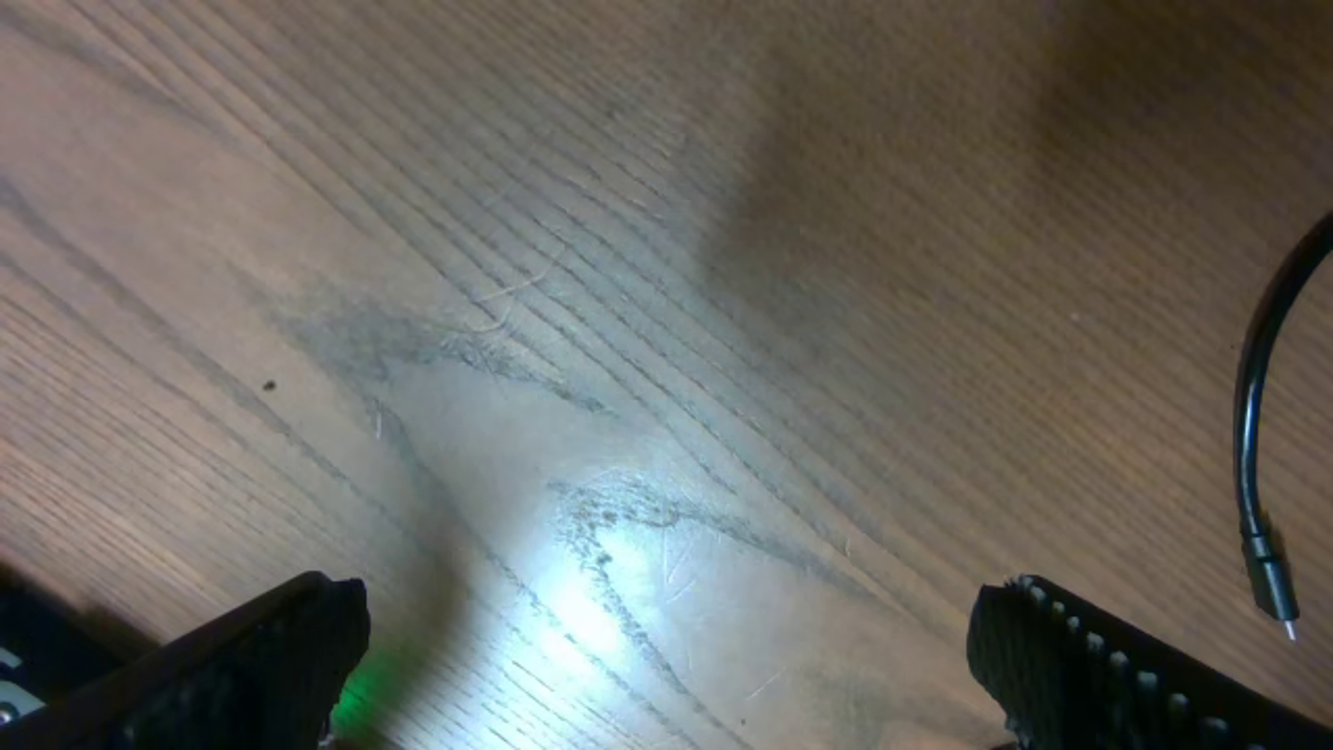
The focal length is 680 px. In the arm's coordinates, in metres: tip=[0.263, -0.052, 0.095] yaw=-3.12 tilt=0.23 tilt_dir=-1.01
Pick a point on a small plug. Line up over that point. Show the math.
Small plug: at (1265, 563)
Spot straight below the gripper: (710, 397)
Offset right in the image ≈ 0.156 m
Offset up in the image ≈ -0.041 m
Image right, in the arm's axes = (cos(yaw), sin(yaw)) = (cos(-3.12), sin(-3.12)) = (-1.000, -0.022)
Image up, in the arm's axes = (-sin(yaw), cos(yaw)) = (0.022, -1.000)
Move = offset right * image right + offset up * image up = 0.156 * (-1.000, -0.022) + (-0.041) * (0.022, -1.000) = (-0.157, 0.038) m
New position = tip + move = (0.263, -0.052) + (-0.157, 0.038) = (0.106, -0.014) m
Length of the move = sqrt((-0.157)^2 + 0.038^2) = 0.162 m
Already lined up (within 0.02 m)? 0.162 >= 0.02, so no
